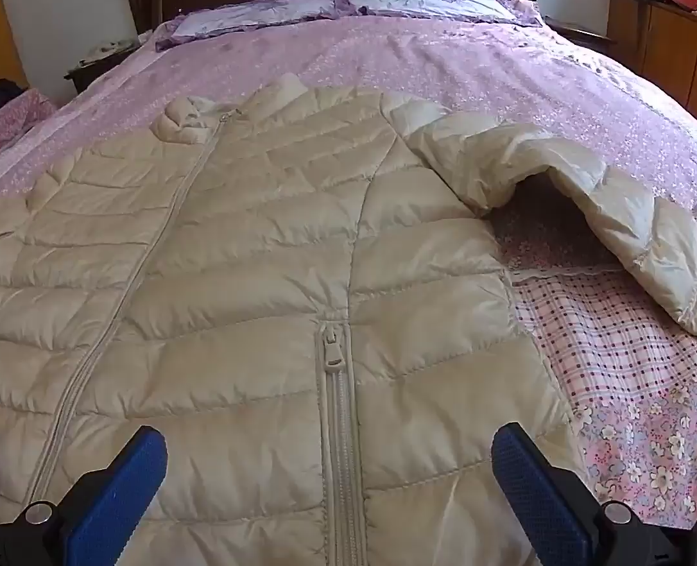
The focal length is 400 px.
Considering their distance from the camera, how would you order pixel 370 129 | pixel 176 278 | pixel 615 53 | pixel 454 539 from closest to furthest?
pixel 454 539 → pixel 176 278 → pixel 370 129 → pixel 615 53

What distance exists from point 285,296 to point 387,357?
0.190 ft

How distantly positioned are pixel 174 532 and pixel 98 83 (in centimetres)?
133.3

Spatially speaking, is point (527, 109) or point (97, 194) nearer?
point (97, 194)

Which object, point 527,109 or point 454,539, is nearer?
point 454,539

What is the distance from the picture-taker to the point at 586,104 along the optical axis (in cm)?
44.7

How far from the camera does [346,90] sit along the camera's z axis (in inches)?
14.15

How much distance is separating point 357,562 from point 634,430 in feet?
0.425

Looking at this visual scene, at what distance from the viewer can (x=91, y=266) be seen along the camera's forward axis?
223 millimetres

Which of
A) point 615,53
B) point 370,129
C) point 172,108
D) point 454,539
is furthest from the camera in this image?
point 615,53

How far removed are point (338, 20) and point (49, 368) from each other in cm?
131.2

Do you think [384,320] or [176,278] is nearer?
[384,320]

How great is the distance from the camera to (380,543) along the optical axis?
0.105m

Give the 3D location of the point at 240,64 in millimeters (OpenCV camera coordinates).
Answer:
(-209, -450, 699)

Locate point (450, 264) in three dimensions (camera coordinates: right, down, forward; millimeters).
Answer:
(50, -10, 190)

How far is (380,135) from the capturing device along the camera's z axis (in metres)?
0.283

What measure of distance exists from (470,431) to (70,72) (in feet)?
7.171

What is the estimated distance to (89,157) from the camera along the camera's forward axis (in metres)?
0.354

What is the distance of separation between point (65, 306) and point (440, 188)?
0.783ft

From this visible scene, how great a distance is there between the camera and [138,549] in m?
0.099

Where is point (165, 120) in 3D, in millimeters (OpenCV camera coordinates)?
(-198, -185, 383)

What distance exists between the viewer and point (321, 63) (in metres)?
0.616

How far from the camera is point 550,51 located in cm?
80.1
